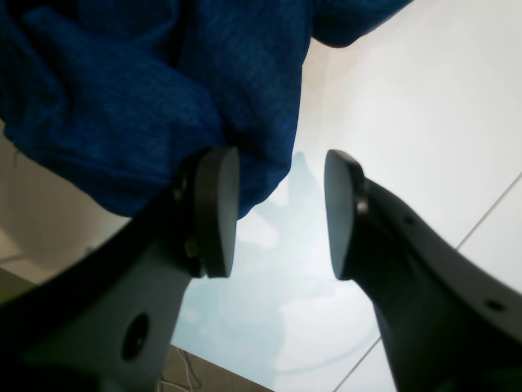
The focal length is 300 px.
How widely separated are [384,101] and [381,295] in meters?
0.10

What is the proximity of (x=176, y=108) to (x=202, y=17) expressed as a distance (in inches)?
1.46

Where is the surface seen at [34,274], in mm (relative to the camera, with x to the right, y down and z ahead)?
(-141, 49, 192)

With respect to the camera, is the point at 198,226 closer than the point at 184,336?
Yes

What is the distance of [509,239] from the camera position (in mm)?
159

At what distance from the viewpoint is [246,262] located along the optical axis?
0.18 meters

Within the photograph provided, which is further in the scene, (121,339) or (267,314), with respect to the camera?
(267,314)

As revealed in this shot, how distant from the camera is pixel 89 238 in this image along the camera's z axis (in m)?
0.18

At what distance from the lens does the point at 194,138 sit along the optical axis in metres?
0.12

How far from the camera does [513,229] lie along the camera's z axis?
0.517ft

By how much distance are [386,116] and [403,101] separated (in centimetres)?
1.1

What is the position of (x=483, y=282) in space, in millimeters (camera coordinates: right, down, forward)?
(44, 17, 56)

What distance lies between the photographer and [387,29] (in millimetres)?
135

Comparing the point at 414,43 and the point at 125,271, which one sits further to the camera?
the point at 414,43

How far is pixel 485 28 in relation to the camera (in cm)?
13.0

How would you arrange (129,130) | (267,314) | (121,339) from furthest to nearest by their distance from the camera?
1. (267,314)
2. (129,130)
3. (121,339)

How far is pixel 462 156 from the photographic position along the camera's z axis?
0.15 meters

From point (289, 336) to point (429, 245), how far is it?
0.15 meters

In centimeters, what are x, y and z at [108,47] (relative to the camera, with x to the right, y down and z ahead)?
(-5.8, -5.7, 11.7)

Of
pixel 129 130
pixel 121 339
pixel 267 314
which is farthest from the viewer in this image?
pixel 267 314

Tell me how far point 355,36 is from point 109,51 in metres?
0.10

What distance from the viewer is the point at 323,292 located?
0.18 metres

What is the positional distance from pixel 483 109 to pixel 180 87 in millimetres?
143
